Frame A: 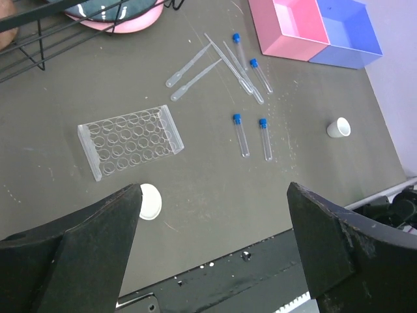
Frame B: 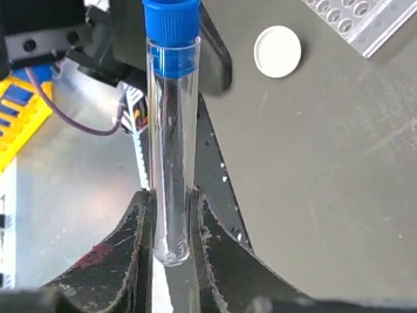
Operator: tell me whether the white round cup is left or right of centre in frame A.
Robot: Right
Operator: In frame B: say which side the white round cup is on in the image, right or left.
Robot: Right
